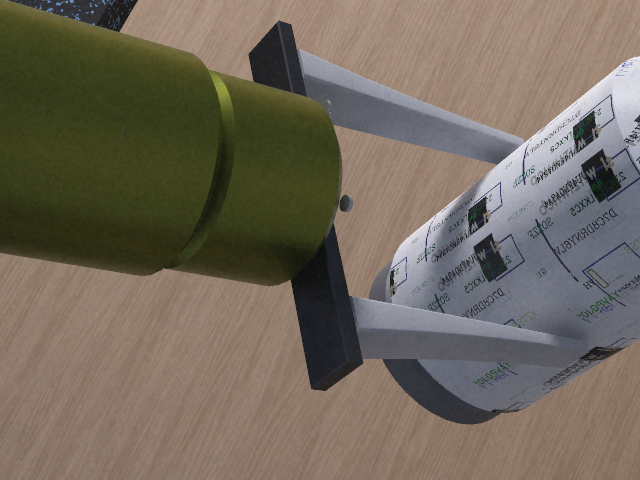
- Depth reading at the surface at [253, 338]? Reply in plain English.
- The range from the camera to the surface at [253, 338] is 1525 mm.
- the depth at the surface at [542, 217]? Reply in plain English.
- The z-distance from the camera to the surface at [542, 217] is 406 mm.
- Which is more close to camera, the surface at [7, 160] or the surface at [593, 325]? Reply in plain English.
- Of the surface at [7, 160] and the surface at [593, 325], the one in front from the camera's view is the surface at [7, 160].
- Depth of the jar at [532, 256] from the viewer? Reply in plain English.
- The jar at [532, 256] lies at roughly 410 mm from the camera.
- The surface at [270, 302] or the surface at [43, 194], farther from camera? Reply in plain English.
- From the camera's viewpoint, the farther of the surface at [270, 302] and the surface at [43, 194] is the surface at [270, 302].
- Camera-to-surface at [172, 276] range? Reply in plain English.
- The distance between the lens and the surface at [172, 276] is 1565 mm.
